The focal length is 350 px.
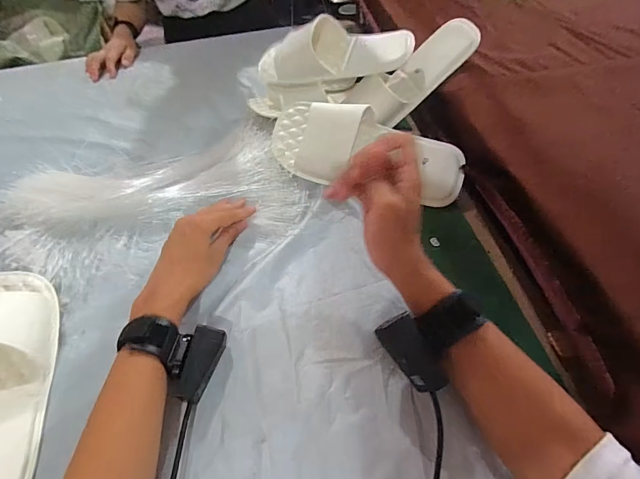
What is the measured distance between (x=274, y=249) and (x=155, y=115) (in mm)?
390

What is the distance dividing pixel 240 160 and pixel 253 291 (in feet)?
0.69

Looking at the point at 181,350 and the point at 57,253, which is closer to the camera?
the point at 181,350

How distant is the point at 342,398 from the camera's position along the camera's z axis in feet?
1.13

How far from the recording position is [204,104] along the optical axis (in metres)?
0.68

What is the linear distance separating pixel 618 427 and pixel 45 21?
1674 millimetres

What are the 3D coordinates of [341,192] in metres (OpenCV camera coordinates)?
(0.021, -0.047, 0.355)

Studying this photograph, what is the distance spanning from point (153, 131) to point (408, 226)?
515 mm

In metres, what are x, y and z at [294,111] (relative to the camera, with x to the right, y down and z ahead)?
(-0.038, -0.194, 0.537)

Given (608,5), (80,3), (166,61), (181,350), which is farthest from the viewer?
(80,3)

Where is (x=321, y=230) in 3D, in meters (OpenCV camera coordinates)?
(0.003, -0.012, 0.468)

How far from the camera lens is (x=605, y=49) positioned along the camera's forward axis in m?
0.49

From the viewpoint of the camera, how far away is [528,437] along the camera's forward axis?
0.905 feet

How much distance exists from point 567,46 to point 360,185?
41.9 centimetres

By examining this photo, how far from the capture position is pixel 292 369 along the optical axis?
0.36m

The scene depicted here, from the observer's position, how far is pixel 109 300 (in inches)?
16.73

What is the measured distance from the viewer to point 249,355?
37.3 cm

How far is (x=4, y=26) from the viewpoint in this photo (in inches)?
45.45

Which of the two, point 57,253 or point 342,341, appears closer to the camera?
point 342,341

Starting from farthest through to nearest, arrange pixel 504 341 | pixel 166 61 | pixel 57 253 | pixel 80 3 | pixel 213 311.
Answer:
pixel 80 3
pixel 166 61
pixel 57 253
pixel 213 311
pixel 504 341

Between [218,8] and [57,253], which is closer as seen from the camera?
[57,253]

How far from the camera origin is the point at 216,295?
418mm

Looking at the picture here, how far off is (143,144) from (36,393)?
414 millimetres
